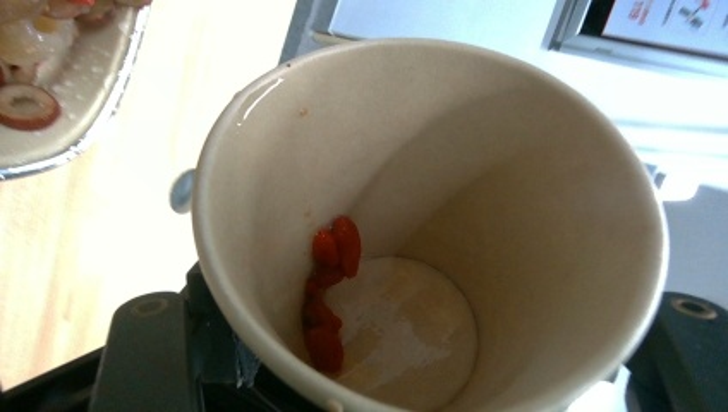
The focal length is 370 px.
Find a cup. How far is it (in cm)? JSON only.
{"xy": [418, 136], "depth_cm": 11.6}
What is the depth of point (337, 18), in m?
1.522
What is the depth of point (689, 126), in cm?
131.6
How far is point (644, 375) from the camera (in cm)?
6.4
